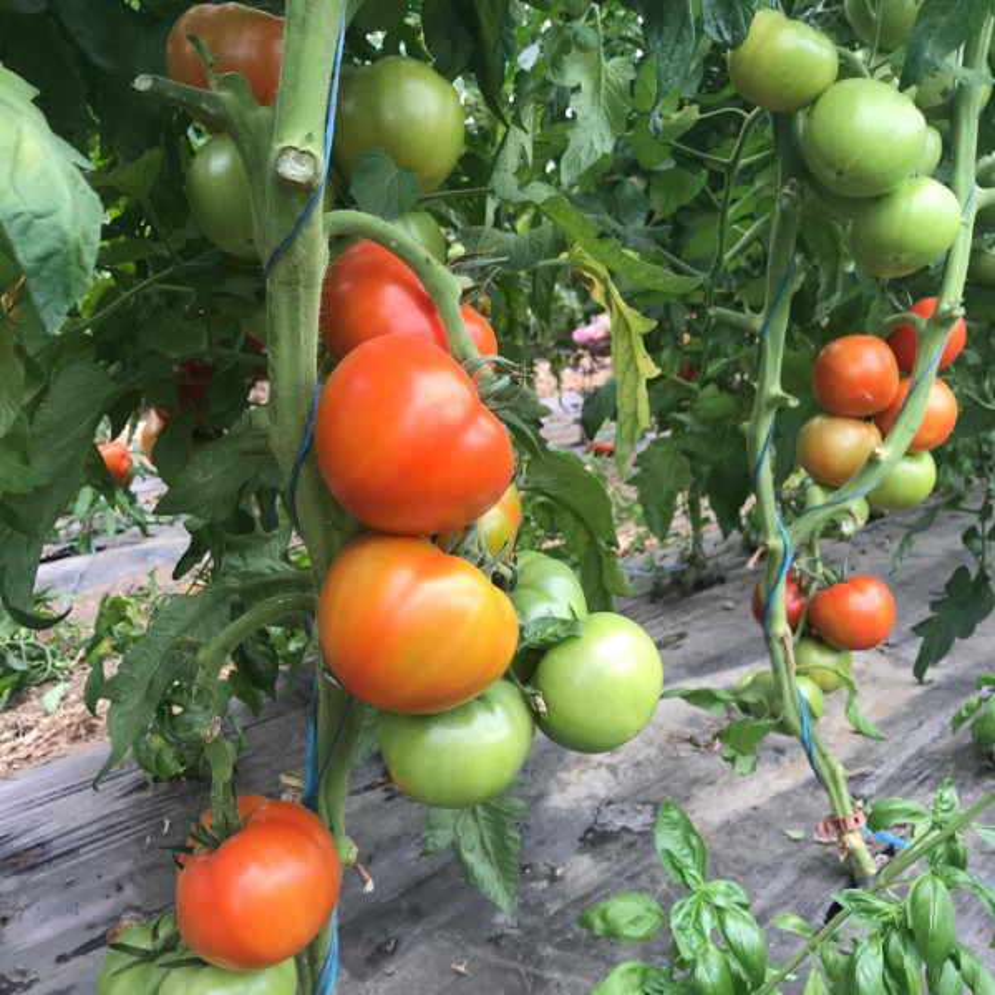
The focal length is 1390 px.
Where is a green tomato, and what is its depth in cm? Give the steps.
Pixel: (458, 748)
Edges: (387, 770), (534, 725)
Size in pixels = sqrt((534 - 387)^2 + (770 - 725)^2) = 154 px
Actual size ≈ 6.6 cm
Depth = focal length * actual size / size in pixels = 1390 * 6.6 / 154 = 59.6 cm
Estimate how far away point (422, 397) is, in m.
0.516
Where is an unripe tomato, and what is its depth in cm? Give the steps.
Pixel: (413, 626)
Edges: (322, 586), (506, 665)
Size in pixels = sqrt((506 - 322)^2 + (665 - 586)^2) = 200 px
Actual size ≈ 7.8 cm
Depth = focal length * actual size / size in pixels = 1390 * 7.8 / 200 = 54.2 cm
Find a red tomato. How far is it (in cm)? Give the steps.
Pixel: (410, 440)
Edges: (344, 360), (473, 519)
Size in pixels = sqrt((473 - 344)^2 + (519 - 360)^2) = 205 px
Actual size ≈ 7.7 cm
Depth = focal length * actual size / size in pixels = 1390 * 7.7 / 205 = 52.2 cm
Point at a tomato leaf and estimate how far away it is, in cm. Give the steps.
Pixel: (483, 844)
Edges: (455, 810), (516, 893)
Size in pixels = sqrt((516 - 455)^2 + (893 - 810)^2) = 103 px
Actual size ≈ 5.5 cm
Depth = focal length * actual size / size in pixels = 1390 * 5.5 / 103 = 74.2 cm
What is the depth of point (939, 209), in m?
0.839
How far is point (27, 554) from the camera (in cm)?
72.0
